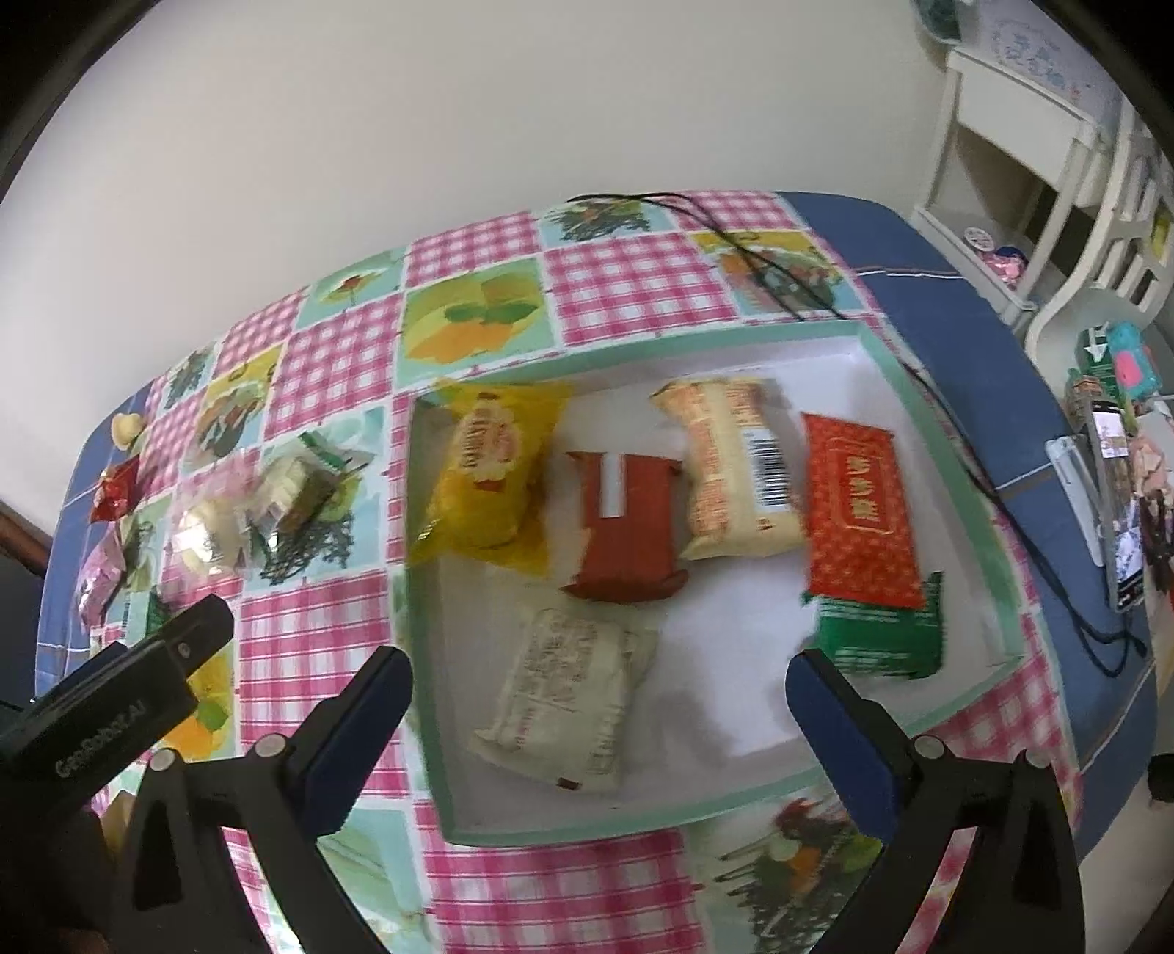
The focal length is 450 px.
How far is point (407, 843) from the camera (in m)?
0.165
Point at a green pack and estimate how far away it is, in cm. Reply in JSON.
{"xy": [881, 639], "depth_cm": 16.3}
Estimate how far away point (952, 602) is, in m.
0.185
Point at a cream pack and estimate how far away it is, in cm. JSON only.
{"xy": [734, 463], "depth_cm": 19.1}
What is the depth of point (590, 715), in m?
0.170
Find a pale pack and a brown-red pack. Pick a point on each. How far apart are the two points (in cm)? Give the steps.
Pale pack: pixel (566, 683), depth ≈ 17.7 cm
Brown-red pack: pixel (624, 536), depth ≈ 19.5 cm
Gap across the image ≈ 6.5 cm
Depth gap = 19.5 − 17.7 = 1.8 cm
Straight-line distance = √(gap across the image² + depth gap²) = √(6.5² + 1.8²) = 6.7 cm
